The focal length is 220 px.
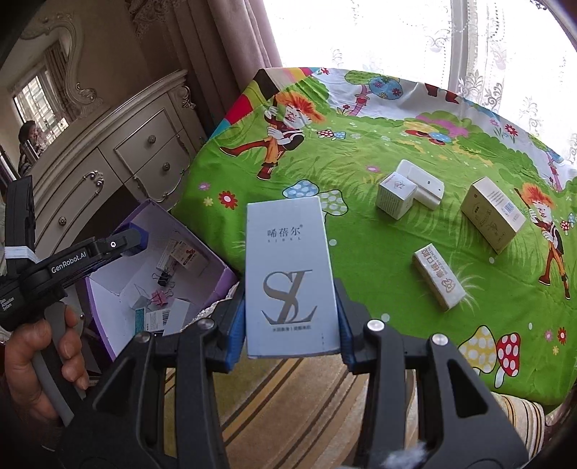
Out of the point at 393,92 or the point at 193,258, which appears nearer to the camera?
the point at 193,258

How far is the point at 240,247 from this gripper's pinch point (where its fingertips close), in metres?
0.175

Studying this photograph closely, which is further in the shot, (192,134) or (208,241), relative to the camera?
(192,134)

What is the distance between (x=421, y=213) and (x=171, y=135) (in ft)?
2.351

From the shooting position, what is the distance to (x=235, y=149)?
0.392m

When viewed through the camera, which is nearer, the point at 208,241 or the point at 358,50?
the point at 208,241

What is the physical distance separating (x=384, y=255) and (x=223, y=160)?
1.000 ft

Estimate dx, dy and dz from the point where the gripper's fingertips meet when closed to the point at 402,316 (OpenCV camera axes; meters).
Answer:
(0.117, 0.063, 0.070)

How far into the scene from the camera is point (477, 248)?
22.2cm

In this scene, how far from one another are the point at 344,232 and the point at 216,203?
19.3 centimetres

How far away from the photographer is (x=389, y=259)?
0.802 feet

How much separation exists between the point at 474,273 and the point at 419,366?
23.2 centimetres

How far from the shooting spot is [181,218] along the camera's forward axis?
346mm

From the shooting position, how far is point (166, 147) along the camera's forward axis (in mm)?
598

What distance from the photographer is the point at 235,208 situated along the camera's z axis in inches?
13.10

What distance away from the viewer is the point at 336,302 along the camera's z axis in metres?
0.092

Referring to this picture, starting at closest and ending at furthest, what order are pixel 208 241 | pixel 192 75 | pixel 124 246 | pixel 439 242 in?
1. pixel 124 246
2. pixel 439 242
3. pixel 208 241
4. pixel 192 75

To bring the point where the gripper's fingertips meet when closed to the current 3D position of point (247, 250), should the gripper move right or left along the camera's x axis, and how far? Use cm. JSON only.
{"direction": "left", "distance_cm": 2.3}

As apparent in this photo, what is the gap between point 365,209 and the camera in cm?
29.6

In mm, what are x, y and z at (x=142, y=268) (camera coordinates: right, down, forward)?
(-358, 108, 434)

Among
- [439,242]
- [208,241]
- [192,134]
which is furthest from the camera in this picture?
[192,134]

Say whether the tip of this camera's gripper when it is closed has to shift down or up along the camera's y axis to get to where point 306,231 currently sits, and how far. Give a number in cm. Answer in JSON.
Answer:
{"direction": "up", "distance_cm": 3.3}

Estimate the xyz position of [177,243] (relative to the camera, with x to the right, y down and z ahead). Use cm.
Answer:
(-23.9, 4.2, 41.7)

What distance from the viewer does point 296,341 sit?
0.083 m

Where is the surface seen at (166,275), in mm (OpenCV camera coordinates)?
(-259, 106, 395)

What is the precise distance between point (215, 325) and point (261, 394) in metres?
0.096

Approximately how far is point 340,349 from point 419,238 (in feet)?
0.746
